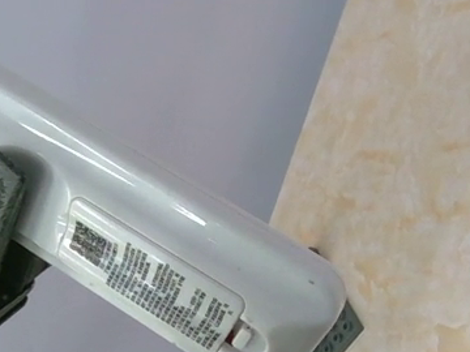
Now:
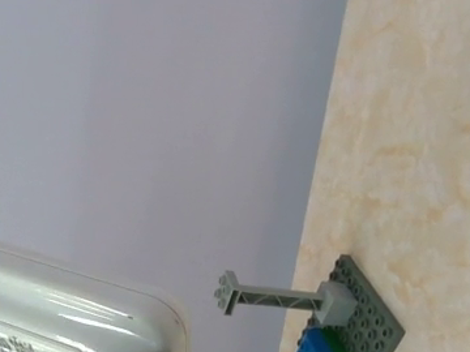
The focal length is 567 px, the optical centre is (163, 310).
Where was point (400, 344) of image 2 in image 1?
[357, 339]
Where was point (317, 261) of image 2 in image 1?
hidden
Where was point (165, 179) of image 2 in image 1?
[145, 147]
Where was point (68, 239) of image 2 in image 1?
hidden
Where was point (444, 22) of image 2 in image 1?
[441, 43]
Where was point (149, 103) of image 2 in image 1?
[141, 68]
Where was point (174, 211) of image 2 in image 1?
hidden
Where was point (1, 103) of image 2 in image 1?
out of view
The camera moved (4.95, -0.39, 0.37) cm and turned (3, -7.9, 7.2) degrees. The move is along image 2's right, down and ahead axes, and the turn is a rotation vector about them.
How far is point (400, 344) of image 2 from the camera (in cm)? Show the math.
Same point in image 1: (357, 339)
Lens distortion: small
Corrected for the turn = (357, 339) rotated by (-3, 7.9, -7.2) degrees = (454, 340)
Shift in x = 454 - 400 = 54 px
Pixels from centre = 454 - 163 = 291 px
Depth = (focal length * move right - pixels from centre * move ahead) / shift = (567 * 4.95 - 291 * 0.37) / 54 = (2806.65 - 107.67) / 54 = 2698.98 / 54 = 50.0 cm
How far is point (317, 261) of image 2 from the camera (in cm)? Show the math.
Same point in image 1: hidden, so can't triangulate
Depth by eye: about 65.6 cm
